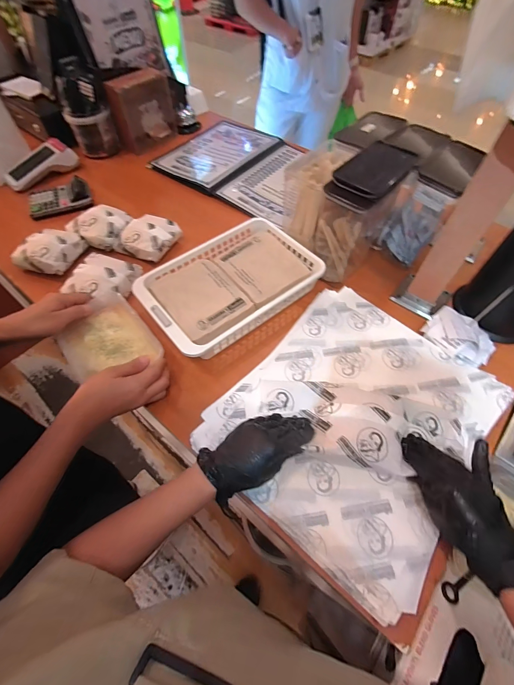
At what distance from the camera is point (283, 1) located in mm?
1143

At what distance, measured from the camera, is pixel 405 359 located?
49.7 cm

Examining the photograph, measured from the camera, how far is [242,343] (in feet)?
1.733

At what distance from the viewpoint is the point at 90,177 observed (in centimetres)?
80.3

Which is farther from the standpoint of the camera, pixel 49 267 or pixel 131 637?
pixel 49 267

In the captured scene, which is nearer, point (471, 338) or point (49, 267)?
point (471, 338)

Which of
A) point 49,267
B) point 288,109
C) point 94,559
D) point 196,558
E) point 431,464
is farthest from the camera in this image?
point 288,109

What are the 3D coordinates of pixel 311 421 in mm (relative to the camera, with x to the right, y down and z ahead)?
(76, 110, 430)

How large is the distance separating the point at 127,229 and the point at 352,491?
2.027 ft

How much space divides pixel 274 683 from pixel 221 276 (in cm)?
50.0

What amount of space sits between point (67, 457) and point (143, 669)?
0.239 meters

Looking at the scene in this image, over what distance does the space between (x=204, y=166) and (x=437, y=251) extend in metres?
0.618

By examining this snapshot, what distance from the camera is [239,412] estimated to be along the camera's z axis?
45.0 centimetres

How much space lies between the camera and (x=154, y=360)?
1.460 feet

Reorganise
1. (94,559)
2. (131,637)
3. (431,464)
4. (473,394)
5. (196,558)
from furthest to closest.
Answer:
(196,558) → (473,394) → (431,464) → (94,559) → (131,637)

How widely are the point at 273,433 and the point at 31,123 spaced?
3.550 feet

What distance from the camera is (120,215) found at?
2.148ft

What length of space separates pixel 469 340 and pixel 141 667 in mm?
530

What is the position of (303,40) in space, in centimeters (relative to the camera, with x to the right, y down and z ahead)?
(17.8, -115.1, 118.2)

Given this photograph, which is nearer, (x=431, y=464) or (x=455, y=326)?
(x=431, y=464)

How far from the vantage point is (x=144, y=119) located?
0.836 metres

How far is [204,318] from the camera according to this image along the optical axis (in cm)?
51.4

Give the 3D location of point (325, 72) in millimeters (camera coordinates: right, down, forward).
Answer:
(285, -1123, 1290)
